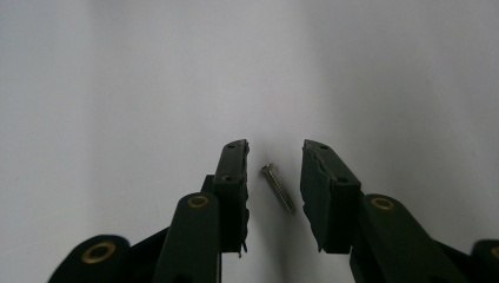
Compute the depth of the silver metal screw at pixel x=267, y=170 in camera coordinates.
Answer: 11.7 cm
